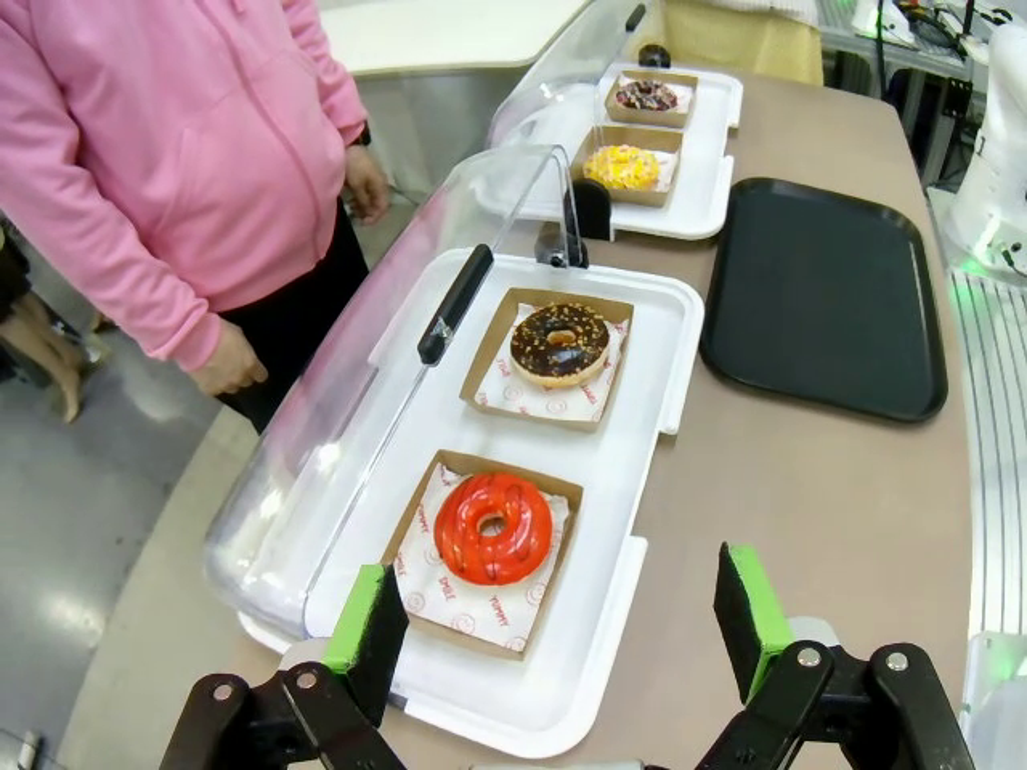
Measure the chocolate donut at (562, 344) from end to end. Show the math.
Actual size ≈ 9.2 cm
Edge pixels: (511, 345), (608, 345)
Size in the image = 608 − 511 = 97 px
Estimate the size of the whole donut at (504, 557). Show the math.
Actual size ≈ 8.9 cm
Edge pixels: (435, 529), (551, 529)
Size in the image = 551 − 435 = 116 px
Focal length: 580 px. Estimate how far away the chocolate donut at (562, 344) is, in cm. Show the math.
Distance from the camera = focal length × actual size ÷ size in the image = 580 × 9.2 ÷ 97 = 55.0 cm
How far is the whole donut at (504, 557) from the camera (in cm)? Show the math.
Distance from the camera = focal length × actual size ÷ size in the image = 580 × 8.9 ÷ 116 = 44.5 cm
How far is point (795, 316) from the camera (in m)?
0.557
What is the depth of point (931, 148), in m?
1.489
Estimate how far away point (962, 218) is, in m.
0.739
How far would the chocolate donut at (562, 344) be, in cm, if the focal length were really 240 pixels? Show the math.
Distance from the camera = focal length × actual size ÷ size in the image = 240 × 9.2 ÷ 97 = 22.8 cm
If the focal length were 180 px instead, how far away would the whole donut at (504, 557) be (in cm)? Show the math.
Distance from the camera = focal length × actual size ÷ size in the image = 180 × 8.9 ÷ 116 = 13.8 cm
